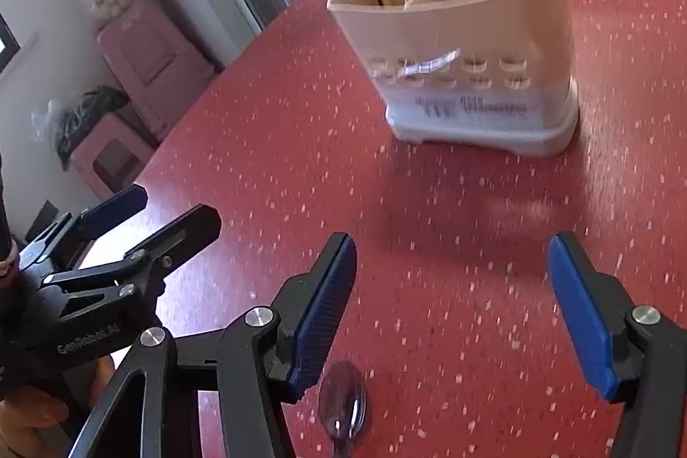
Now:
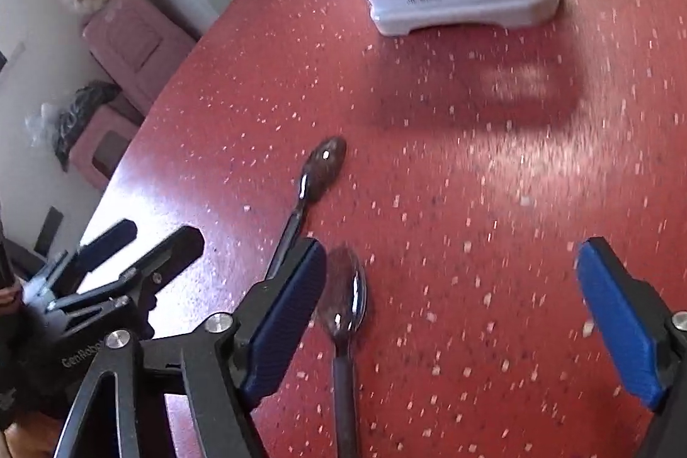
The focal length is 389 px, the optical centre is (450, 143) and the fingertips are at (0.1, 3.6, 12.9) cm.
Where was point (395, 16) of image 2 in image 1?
[409, 125]
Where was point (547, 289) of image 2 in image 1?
[524, 424]
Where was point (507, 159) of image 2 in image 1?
[504, 302]
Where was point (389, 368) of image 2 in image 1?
out of view
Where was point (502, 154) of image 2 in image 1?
[499, 296]
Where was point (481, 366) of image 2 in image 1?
out of view
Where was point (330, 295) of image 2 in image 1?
[332, 399]
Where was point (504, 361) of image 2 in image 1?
out of view
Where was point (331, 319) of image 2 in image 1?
[331, 425]
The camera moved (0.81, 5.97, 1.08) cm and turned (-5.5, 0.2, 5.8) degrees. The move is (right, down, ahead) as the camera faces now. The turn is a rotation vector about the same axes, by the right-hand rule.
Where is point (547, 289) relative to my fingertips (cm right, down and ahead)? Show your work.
Same point in image 1: (524, 424)
Lens distortion: too large to triangulate
Depth ≈ 16.3 cm
Right of the camera ≈ 4.4 cm
Down from the camera ≈ 6.6 cm
From the fingertips = (right, down, depth) - fingertips = (4.4, 6.6, 16.3) - (0.1, 3.6, 12.9) = (4.3, 3.0, 3.4) cm
Would closing now pinch that exact spot? no
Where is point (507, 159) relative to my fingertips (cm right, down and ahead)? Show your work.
Same point in image 1: (504, 302)
Lens distortion: too large to triangulate
Depth ≈ 21.0 cm
Right of the camera = (x - centre x) × depth / focal length = (507 - 450) × 21.0 / 389 = 3.1 cm
Down from the camera = (y - centre y) × depth / focal length = (159 - 143) × 21.0 / 389 = 0.9 cm
From the fingertips = (right, down, depth) - fingertips = (3.1, 0.9, 21.0) - (0.1, 3.6, 12.9) = (3.0, -2.7, 8.1) cm
Would closing now pinch that exact spot? no
